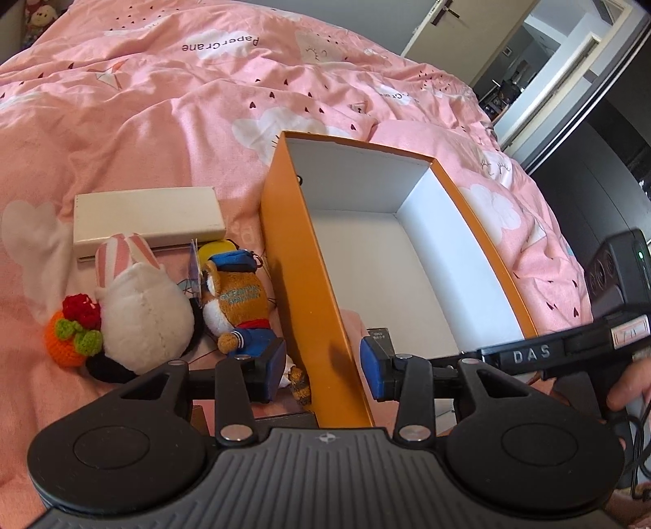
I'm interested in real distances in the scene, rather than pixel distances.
The distance separating the point at 157,453 and the point at 400,230 is roughly 411 mm.
From the lens, the point at 460,209 is about 340 mm away.
In the real scene, the point at 438,104 and the point at 228,254 are separated by 817 mm, point to point.
